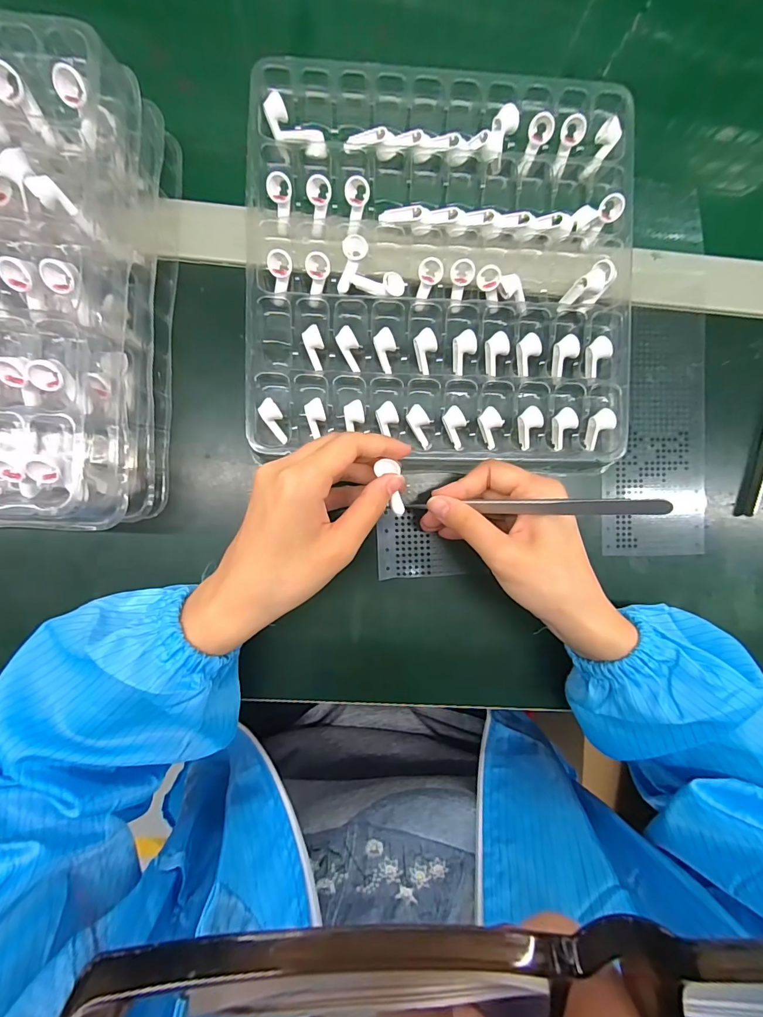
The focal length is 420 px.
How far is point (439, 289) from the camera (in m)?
0.270
